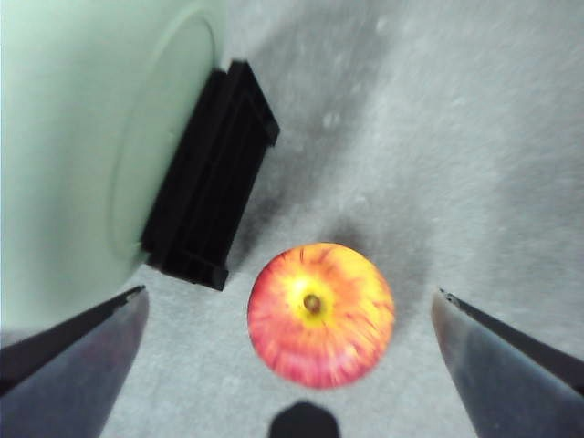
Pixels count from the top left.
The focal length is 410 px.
Verify: point column 526, row 123 has smaller depth from the camera than the rack at pixel column 212, row 178. Yes or no?
=> No
Give me the depth of point column 8, row 210. Measure in centimetres. Leave out the unit.
=> 10.8
What is the distance between the camera and point column 143, row 258, in centimetres? Leave out the unit.
=> 21.2
how about point column 423, row 67, is it farther than 60cm from the camera
Yes or no?
=> No
Compute the depth of point column 73, row 422 in camera coordinates. Measure in centimetres. Leave out the unit.
=> 8.9
Depth estimate for point column 36, row 189, please. Measure in centimetres. Leave out the unit.
=> 11.1
Find the depth of point column 455, row 130. Measure in centimetres. Leave out the unit.
=> 26.6
